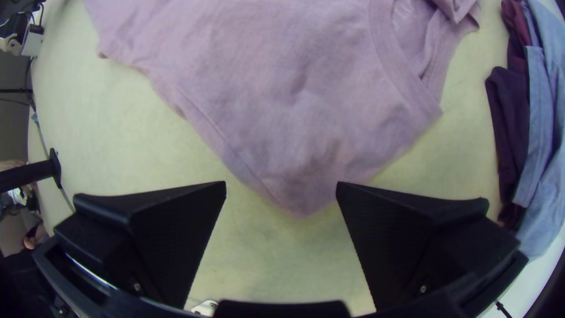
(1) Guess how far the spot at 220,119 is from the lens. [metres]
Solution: Looks like 0.129 metres.
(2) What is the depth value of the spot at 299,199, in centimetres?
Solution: That's 13.2 centimetres.
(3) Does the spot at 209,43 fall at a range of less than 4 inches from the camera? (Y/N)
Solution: N
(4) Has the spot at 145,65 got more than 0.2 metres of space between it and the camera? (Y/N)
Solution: N
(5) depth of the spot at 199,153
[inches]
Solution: Its depth is about 5.3 inches.
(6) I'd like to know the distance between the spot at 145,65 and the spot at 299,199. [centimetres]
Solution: It's about 16.0 centimetres.
